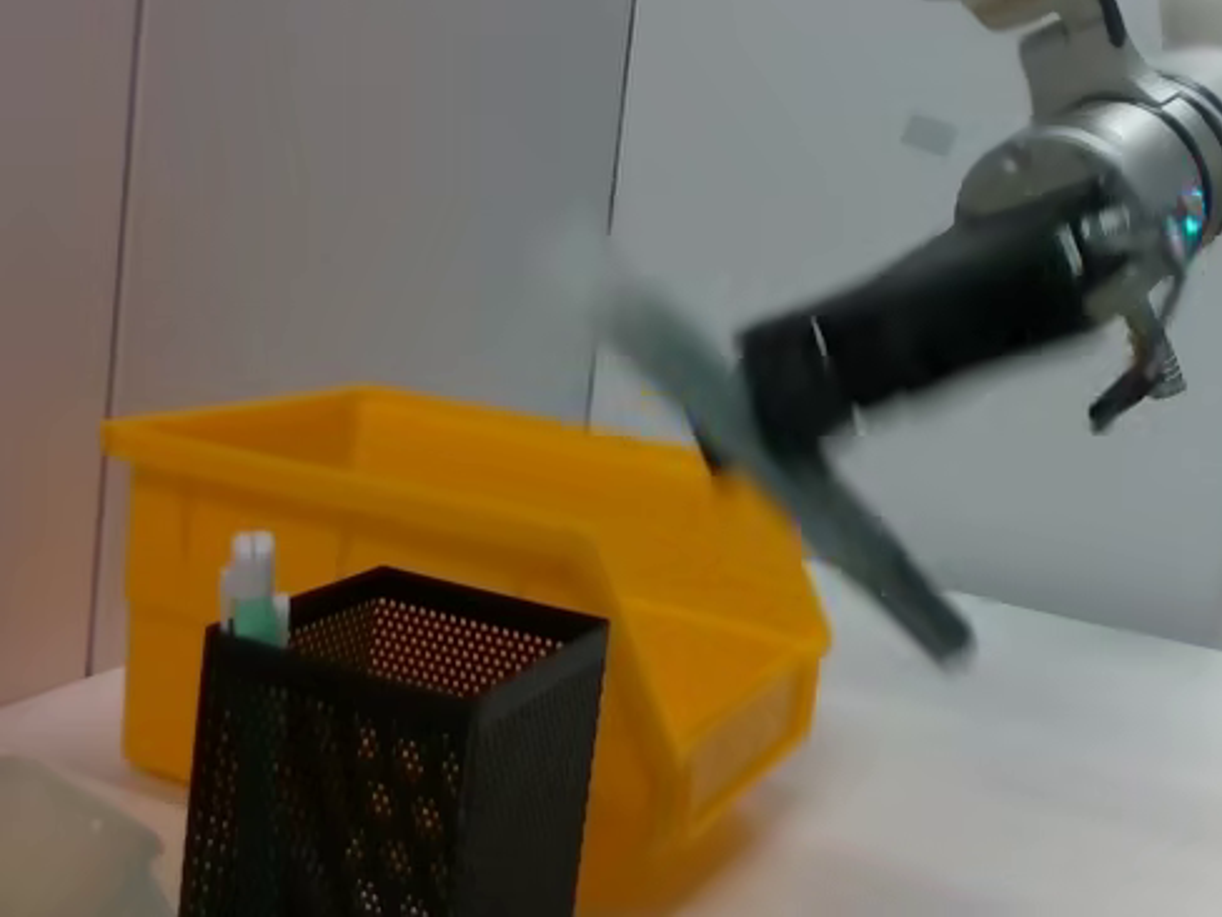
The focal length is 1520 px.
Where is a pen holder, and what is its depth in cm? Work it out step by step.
Location: (404, 752)
Edges: (195, 735), (592, 768)
Size in pixels = sqrt((592 - 195)^2 + (768 - 735)^2) = 398 px
Actual size ≈ 9.6 cm
Depth = focal length * actual size / size in pixels = 1520 * 9.6 / 398 = 36.7 cm
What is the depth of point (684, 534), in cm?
57.2
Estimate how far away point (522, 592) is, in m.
0.46
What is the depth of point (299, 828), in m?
0.35
